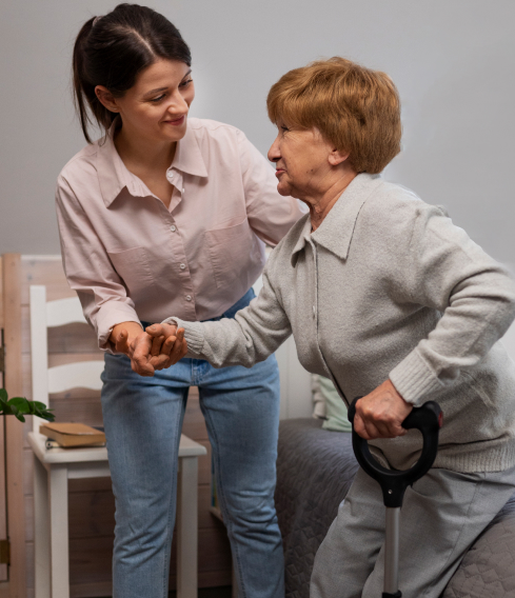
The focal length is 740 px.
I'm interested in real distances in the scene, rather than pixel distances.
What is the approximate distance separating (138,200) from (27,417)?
1059 mm

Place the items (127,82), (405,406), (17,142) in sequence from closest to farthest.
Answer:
(405,406) < (127,82) < (17,142)

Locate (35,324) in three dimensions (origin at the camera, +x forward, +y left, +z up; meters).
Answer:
(2.13, 0.64, -0.07)

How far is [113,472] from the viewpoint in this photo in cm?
154

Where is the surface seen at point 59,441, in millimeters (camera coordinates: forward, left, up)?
(1852, 493, -355)

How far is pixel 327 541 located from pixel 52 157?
1.43 meters

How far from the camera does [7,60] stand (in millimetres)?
2075

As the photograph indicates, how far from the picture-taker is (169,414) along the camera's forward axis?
1.55m

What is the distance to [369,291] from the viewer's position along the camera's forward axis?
1108mm

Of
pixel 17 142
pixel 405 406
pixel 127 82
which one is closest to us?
pixel 405 406

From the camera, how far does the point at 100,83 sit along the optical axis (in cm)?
138

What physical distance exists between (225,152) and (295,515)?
872mm

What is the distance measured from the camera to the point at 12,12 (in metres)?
2.05

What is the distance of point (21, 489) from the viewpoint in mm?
2251

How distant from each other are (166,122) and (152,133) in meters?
0.04

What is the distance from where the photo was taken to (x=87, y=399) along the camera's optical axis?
2.31 meters

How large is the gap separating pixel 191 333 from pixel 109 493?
1233mm

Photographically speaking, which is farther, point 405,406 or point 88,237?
point 88,237

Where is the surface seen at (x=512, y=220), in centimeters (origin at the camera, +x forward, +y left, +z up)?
(248, -85, 26)

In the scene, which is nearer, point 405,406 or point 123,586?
point 405,406

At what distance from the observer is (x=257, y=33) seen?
2.24 meters

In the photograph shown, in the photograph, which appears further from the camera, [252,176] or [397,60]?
[397,60]

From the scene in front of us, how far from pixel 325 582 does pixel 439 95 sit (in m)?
1.73
